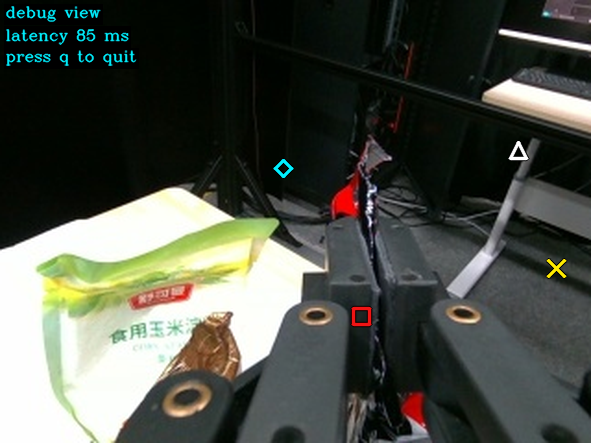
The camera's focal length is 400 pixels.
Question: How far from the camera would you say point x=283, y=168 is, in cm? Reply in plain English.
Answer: Point x=283, y=168 sits 180.6 centimetres from the camera.

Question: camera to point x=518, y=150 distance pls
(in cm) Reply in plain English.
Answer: The distance from the camera to point x=518, y=150 is 177.5 centimetres.

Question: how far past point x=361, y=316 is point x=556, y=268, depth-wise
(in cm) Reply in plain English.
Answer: Subtracting the depth of point x=361, y=316 from that of point x=556, y=268 gives 155.0 centimetres.

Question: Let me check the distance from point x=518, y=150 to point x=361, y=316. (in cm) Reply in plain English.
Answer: From point x=518, y=150 to point x=361, y=316 it is 201.1 centimetres.

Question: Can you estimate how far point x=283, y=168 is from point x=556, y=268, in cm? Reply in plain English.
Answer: The estimated distance from point x=283, y=168 to point x=556, y=268 is 126.4 centimetres.

